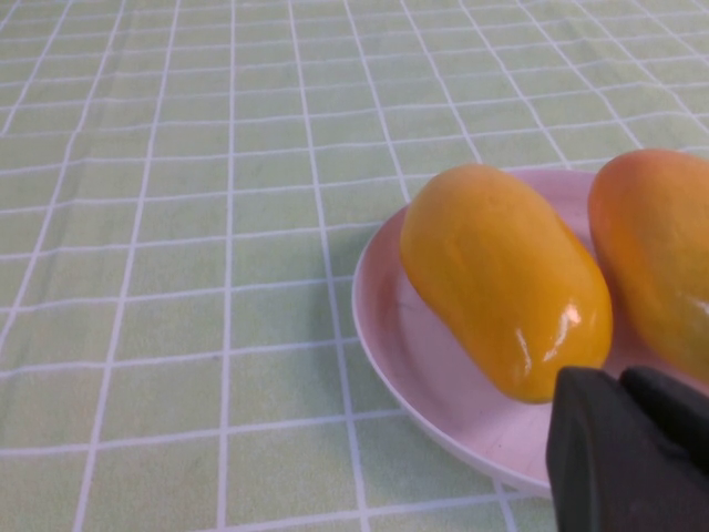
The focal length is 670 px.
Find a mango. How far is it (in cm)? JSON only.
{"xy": [493, 259], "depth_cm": 24.2}
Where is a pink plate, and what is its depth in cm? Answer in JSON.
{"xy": [495, 432], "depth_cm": 24.8}
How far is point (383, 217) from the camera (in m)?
0.351
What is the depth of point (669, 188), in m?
0.259
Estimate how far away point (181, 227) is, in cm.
34.9
